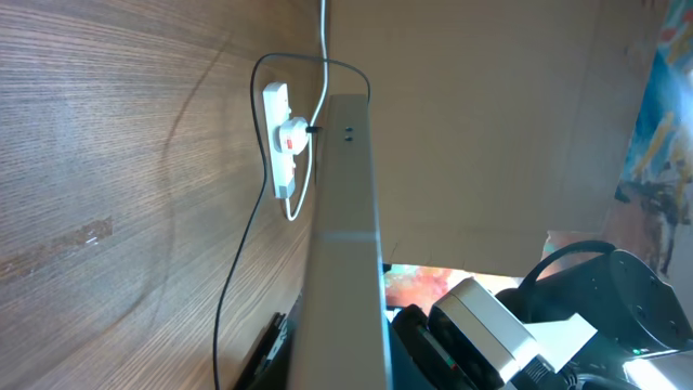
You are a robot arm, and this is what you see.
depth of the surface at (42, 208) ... 0.220m.
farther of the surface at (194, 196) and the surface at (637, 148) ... The surface at (637, 148).
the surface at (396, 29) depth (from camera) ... 0.874m.
